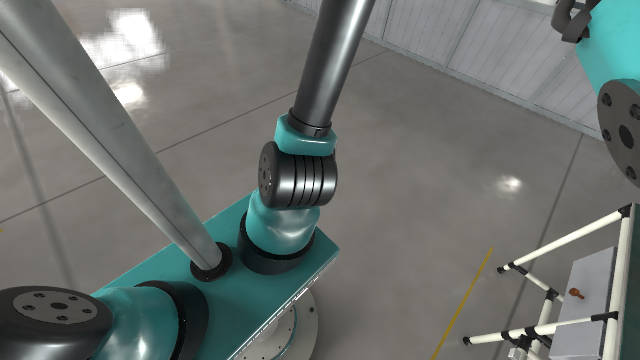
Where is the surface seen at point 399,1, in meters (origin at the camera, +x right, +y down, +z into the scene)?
(1.011, -2.270, 2.961)

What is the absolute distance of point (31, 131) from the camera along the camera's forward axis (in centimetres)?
185.6

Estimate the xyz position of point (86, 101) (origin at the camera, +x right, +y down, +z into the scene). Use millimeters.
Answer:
(-193, -65, 193)

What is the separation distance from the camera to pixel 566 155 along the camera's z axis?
214.6 cm

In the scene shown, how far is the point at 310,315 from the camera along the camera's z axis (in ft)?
3.792

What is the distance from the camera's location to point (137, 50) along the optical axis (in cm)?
280.3

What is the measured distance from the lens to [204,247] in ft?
1.418

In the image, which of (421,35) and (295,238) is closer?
(295,238)

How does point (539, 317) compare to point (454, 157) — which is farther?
point (454, 157)

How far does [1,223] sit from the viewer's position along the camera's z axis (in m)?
1.379

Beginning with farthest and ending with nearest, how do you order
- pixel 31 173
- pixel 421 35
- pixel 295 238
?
pixel 421 35, pixel 31 173, pixel 295 238

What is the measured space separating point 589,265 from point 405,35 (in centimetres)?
321.8

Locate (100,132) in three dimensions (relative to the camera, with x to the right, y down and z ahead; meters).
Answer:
(-0.200, -0.043, 0.212)

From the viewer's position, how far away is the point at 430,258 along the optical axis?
4.702ft

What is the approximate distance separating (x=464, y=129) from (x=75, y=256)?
10.128 feet

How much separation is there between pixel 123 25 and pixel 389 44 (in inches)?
146.15

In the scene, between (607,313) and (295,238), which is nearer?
(295,238)

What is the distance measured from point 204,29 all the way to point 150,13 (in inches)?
40.93

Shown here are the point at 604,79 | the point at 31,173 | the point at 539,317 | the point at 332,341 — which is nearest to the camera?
the point at 604,79

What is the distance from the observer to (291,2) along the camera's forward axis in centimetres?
417.8

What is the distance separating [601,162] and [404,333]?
2.515 meters

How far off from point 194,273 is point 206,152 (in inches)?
60.84

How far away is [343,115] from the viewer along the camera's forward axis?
2.285 metres
